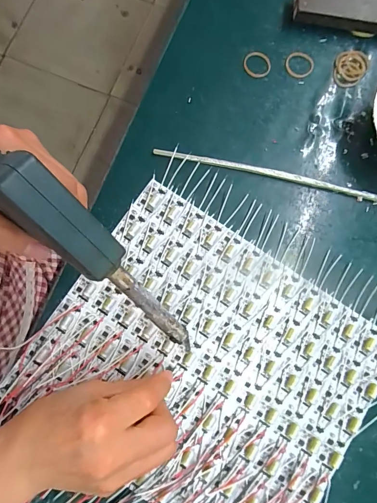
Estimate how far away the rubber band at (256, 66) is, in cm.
35.0
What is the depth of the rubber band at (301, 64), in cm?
35.2
